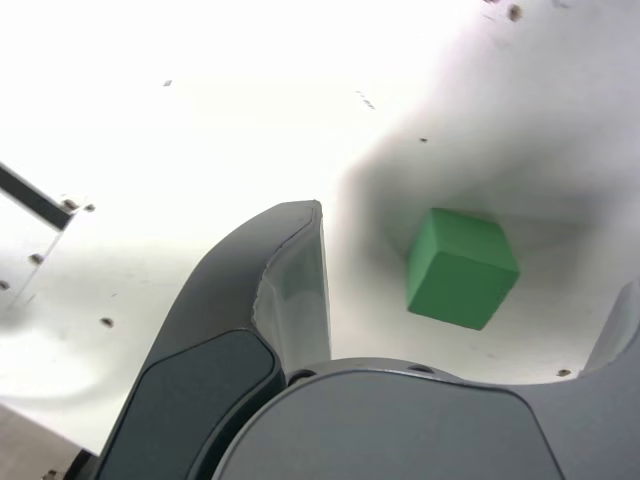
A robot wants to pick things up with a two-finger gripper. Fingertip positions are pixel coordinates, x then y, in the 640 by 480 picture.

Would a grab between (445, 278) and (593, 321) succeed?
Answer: No

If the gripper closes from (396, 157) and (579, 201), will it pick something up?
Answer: No

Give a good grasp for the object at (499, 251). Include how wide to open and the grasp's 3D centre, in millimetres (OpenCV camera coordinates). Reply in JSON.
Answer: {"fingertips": [[379, 241], [523, 279]], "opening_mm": 80, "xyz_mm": [73, 11, 209]}

